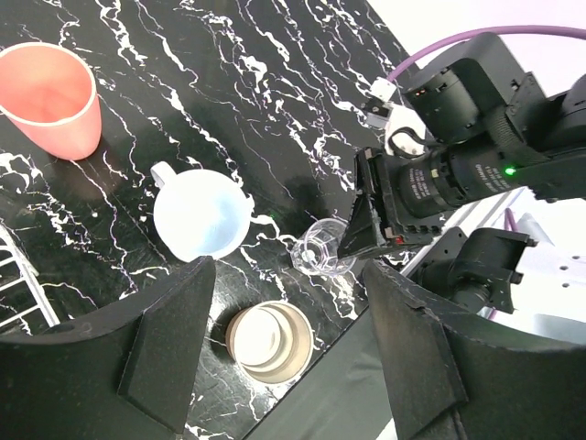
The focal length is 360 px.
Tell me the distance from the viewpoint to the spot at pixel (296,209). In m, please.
Roughly 0.465 m
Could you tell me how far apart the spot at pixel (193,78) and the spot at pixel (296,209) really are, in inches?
Roughly 8.5 in
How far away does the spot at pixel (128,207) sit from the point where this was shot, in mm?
Roughly 397 mm
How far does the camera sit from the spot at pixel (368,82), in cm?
Roughly 55.7 cm
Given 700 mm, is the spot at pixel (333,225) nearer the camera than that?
Yes
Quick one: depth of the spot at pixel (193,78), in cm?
Roughly 45.9 cm
